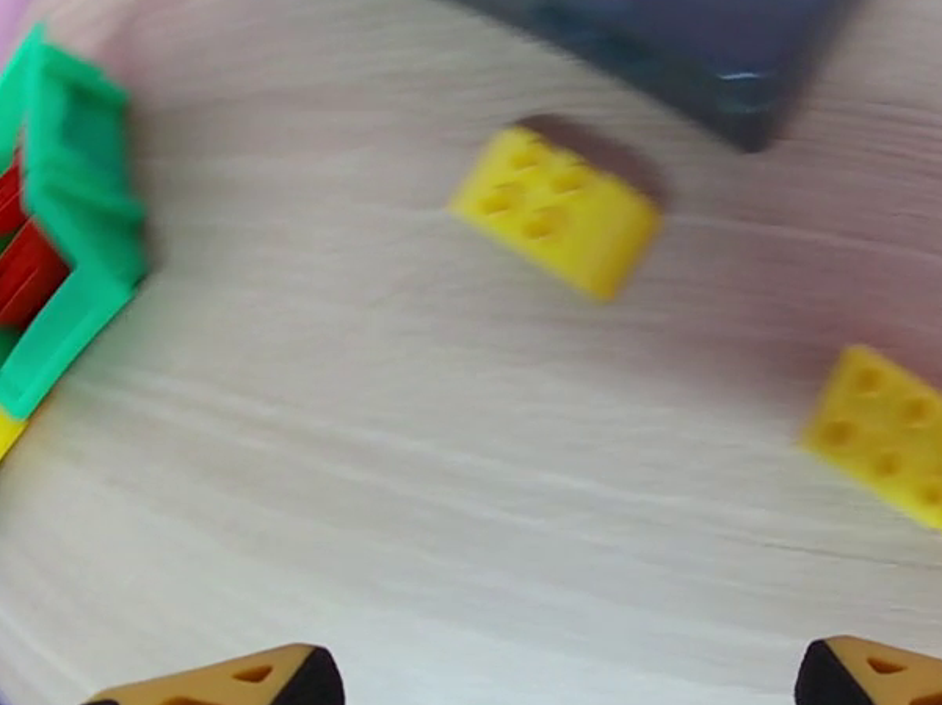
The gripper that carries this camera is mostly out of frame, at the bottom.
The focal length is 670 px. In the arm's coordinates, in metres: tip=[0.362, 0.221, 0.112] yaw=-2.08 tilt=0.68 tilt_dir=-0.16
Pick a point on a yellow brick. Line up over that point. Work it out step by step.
Yellow brick: pixel (557, 210)
Spot straight below the gripper: (661, 571)
Gap right in the picture ≈ -0.025 m
Gap up in the picture ≈ 0.106 m
Picture right, in the arm's axes = (cos(yaw), sin(yaw)) = (cos(-2.08), sin(-2.08)) = (-0.487, -0.873)
Picture up, in the arm's axes = (-sin(yaw), cos(yaw)) = (0.873, -0.487)
Move = gap right · picture right + gap up · picture up = -0.025 · (-0.487, -0.873) + 0.106 · (0.873, -0.487) = (0.105, -0.030) m
Goal = tip + move = (0.362, 0.221) + (0.105, -0.030) = (0.467, 0.191) m
Distance to move = √(0.105² + (-0.030)²) = 0.109 m
Lined up before moving (within 0.02 m)? 0.109 ≥ 0.02, so no
